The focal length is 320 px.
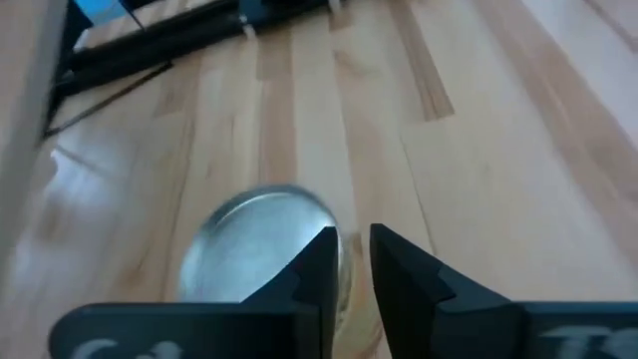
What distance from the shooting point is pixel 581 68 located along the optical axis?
222 mm

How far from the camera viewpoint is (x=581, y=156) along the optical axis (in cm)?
19.3

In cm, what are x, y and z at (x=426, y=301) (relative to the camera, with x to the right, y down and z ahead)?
(2.0, 2.3, 6.1)

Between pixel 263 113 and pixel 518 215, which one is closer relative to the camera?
pixel 518 215

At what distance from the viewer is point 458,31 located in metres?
0.28

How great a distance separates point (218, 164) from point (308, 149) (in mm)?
84

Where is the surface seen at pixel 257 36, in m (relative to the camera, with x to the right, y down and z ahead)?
(-0.073, -0.166, 0.364)

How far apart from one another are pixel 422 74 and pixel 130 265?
28.2 cm

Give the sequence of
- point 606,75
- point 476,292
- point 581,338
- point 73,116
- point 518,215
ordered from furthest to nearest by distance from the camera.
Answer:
1. point 73,116
2. point 606,75
3. point 518,215
4. point 476,292
5. point 581,338

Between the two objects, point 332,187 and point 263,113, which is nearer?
point 332,187

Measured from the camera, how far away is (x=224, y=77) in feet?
1.13

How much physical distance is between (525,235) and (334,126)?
154 millimetres

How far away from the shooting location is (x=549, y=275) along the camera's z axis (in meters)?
0.17

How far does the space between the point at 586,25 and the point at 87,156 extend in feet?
1.56

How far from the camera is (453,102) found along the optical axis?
240 millimetres

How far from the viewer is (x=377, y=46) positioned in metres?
0.30

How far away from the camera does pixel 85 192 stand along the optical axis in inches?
12.62

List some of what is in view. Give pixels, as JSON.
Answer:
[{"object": "silver lid", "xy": [261, 245]}]
